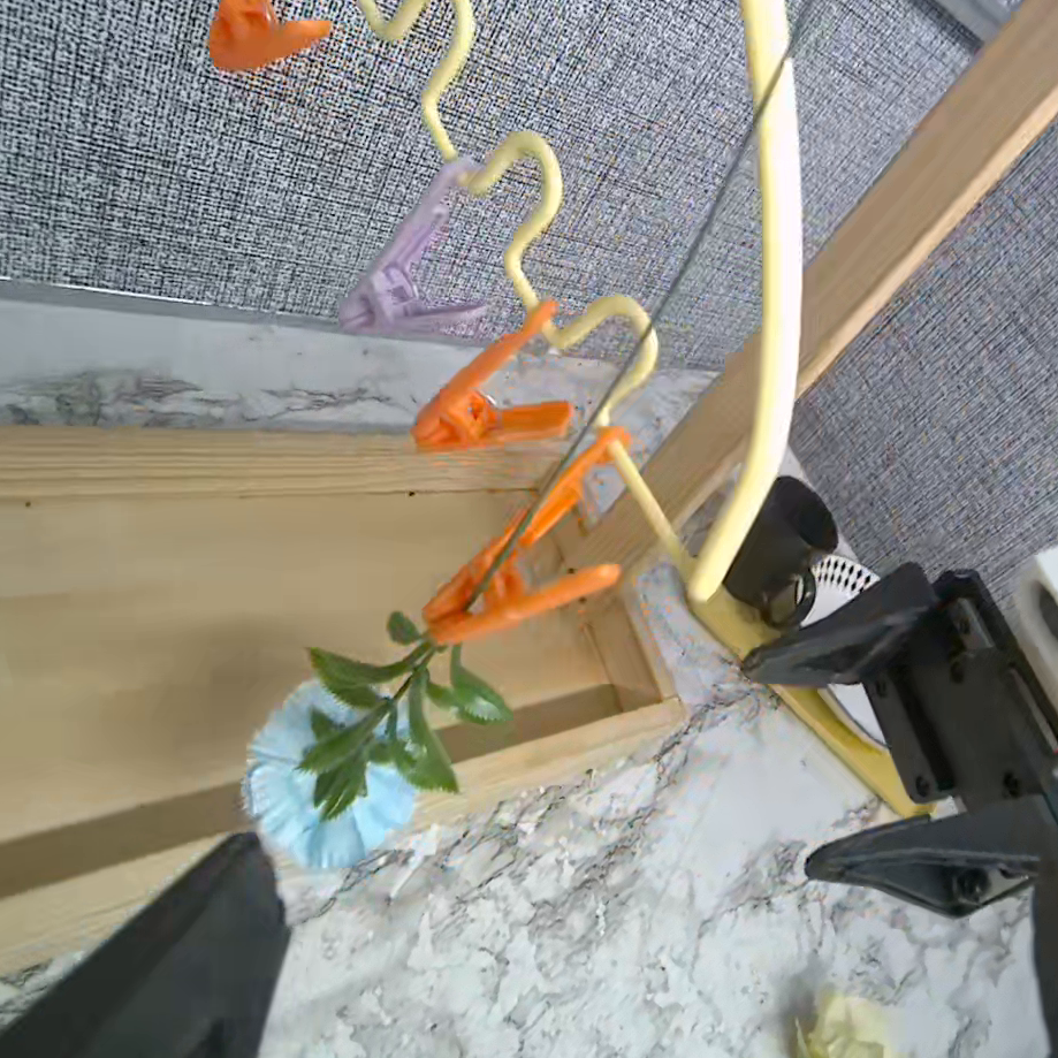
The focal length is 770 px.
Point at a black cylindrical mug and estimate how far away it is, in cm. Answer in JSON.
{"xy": [794, 529], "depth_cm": 67.5}
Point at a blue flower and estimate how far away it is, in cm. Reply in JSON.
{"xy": [281, 788], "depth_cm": 29.9}
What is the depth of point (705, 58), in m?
0.664
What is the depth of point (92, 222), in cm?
53.9
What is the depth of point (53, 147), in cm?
49.7
